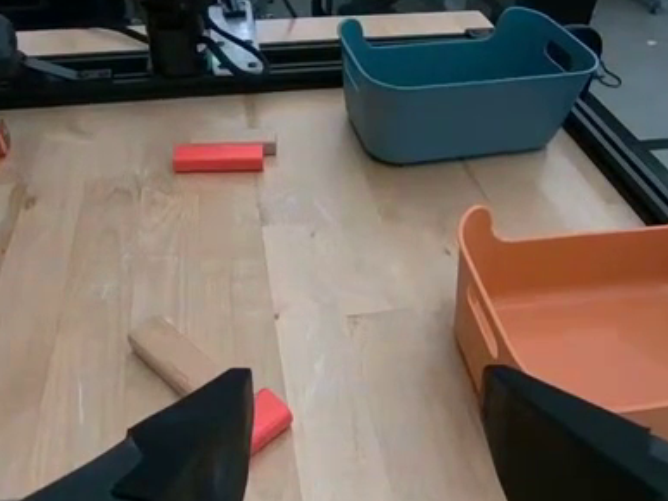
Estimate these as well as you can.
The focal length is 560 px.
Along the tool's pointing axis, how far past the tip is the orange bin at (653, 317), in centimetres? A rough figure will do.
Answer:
24 centimetres
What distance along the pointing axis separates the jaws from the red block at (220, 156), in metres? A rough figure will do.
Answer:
0.38 metres
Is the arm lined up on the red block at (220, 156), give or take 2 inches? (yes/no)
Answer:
No
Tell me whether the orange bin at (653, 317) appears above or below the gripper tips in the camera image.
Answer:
Above
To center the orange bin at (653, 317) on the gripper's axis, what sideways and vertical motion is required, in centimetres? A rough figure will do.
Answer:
21 centimetres right, 9 centimetres down
